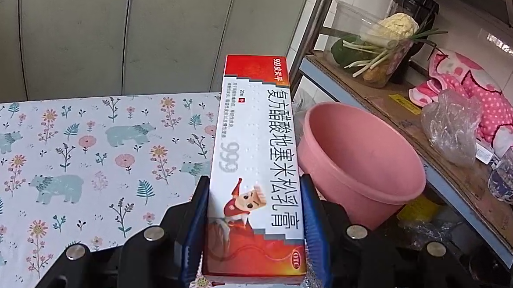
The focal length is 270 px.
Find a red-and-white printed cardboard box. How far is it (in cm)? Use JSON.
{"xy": [254, 241], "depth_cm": 9.7}
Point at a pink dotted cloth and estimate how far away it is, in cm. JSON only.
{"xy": [483, 89], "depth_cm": 53.4}
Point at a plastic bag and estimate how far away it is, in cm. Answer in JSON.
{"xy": [445, 116], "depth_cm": 40.6}
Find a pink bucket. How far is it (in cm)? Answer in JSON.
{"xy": [359, 162], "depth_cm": 51.3}
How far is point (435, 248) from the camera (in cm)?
6.3
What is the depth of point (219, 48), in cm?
109.8
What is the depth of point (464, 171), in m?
0.404
